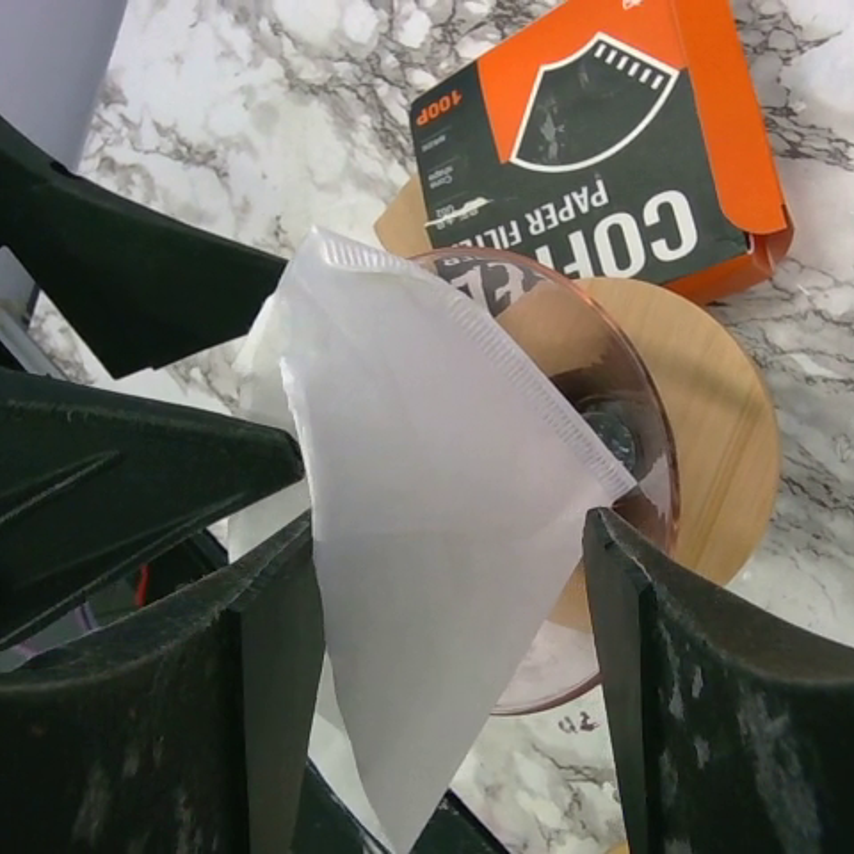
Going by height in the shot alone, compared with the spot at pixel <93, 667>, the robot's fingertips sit higher.
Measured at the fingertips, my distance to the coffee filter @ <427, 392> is 0.03m.
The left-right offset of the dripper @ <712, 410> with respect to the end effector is 0.08m to the right.
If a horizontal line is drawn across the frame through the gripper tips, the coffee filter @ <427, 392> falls above it.
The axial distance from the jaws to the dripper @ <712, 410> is 0.06m.
